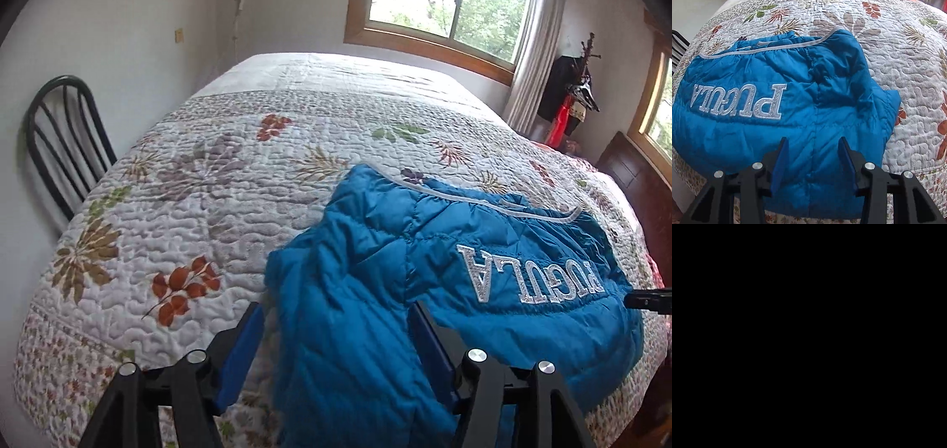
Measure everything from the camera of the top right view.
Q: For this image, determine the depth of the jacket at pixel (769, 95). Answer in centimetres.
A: 16.9 centimetres, roughly.
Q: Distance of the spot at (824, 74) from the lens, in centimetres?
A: That's 17.2 centimetres.
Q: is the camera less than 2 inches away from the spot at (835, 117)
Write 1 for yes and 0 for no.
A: 0
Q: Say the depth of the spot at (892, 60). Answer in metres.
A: Close to 0.206 metres.
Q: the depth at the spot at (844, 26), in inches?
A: Looks like 10.0 inches.
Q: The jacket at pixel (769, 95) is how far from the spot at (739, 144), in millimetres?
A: Approximately 74 millimetres.
